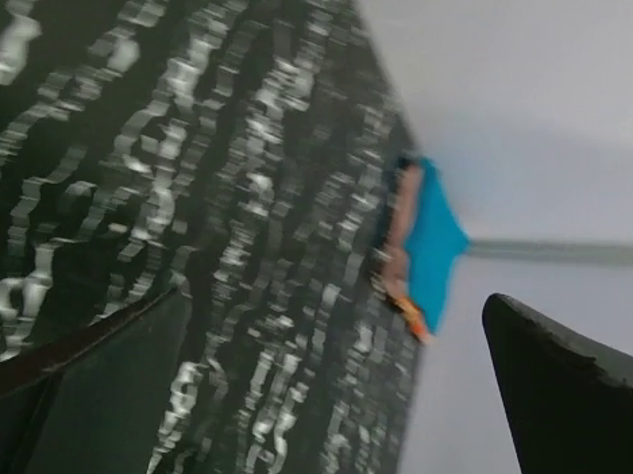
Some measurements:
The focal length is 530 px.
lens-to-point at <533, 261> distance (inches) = 41
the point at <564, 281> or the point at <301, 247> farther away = point at <564, 281>
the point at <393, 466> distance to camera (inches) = 33
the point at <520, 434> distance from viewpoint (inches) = 5
